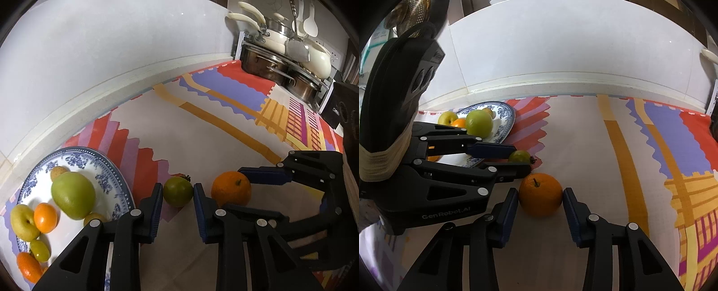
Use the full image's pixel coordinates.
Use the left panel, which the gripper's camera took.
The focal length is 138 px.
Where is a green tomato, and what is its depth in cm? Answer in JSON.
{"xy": [178, 190], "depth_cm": 11.3}
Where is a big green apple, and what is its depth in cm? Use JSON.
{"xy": [72, 195], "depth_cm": 8.9}
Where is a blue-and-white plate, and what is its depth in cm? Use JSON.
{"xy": [116, 170], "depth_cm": 13.5}
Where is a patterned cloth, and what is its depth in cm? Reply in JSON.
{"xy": [202, 134], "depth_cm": 19.1}
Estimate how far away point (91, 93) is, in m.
0.17
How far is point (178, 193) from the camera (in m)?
0.11
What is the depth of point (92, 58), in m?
0.14
